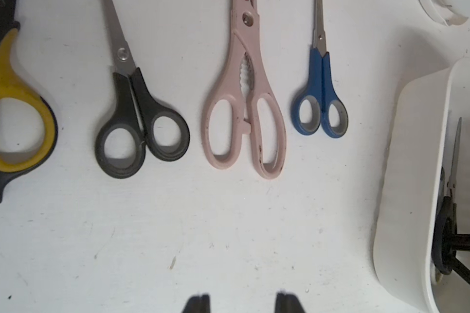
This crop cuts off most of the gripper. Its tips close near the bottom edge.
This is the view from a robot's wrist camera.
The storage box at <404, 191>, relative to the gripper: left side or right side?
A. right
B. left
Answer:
A
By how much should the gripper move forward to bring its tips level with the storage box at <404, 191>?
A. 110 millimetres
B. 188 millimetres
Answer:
B
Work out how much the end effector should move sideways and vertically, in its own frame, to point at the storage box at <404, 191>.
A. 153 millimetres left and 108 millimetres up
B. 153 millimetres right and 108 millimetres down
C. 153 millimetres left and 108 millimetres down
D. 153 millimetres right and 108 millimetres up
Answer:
B
